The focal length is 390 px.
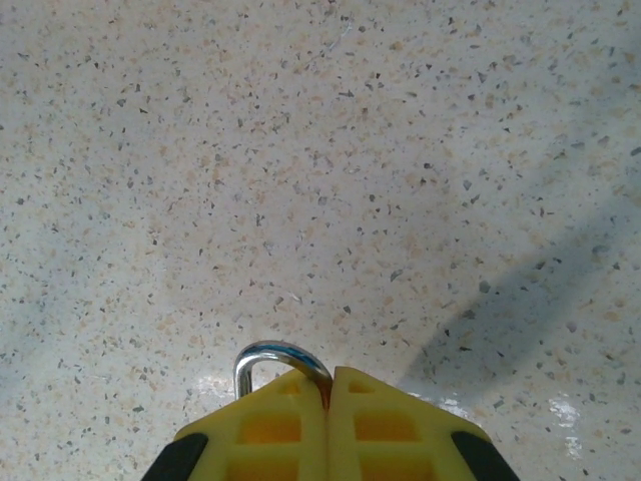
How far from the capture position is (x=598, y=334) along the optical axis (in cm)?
11.9

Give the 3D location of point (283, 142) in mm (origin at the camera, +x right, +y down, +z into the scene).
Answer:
(-14, -38, 145)

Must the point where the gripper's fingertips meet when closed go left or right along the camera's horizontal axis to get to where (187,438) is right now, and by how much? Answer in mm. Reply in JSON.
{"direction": "left", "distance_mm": 23}

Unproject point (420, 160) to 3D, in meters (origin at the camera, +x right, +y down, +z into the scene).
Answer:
(0.033, -0.028, 0.132)

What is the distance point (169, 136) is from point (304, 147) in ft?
0.19

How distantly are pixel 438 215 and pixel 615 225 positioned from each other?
0.05 m

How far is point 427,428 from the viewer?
2.53 inches

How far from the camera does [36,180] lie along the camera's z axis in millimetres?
178

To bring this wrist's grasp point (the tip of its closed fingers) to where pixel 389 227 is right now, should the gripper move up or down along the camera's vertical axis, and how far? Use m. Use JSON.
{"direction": "up", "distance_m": 0.040}

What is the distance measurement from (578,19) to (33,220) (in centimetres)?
22.8

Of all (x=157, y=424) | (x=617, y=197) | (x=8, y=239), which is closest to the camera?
(x=617, y=197)

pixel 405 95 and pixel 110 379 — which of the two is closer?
pixel 405 95

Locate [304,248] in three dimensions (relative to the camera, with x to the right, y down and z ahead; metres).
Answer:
(-0.006, 0.001, 0.144)

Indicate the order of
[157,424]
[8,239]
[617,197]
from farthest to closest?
[8,239] → [157,424] → [617,197]

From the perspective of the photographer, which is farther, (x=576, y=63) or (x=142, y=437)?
(x=142, y=437)

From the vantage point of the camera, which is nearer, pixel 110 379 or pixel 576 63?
pixel 576 63

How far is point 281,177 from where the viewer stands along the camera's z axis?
14.6cm

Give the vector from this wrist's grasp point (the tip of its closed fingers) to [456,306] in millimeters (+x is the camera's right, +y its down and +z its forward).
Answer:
(43, -14, 37)

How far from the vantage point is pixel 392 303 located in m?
0.14

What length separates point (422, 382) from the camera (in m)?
0.13

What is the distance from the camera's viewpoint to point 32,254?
0.18 m

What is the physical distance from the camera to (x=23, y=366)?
18.4 centimetres

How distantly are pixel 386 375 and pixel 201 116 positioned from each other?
120 mm

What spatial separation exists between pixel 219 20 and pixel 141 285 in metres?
0.11

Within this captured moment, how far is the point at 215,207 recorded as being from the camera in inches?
6.05

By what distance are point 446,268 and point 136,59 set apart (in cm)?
14.9

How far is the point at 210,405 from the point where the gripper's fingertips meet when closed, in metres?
0.08
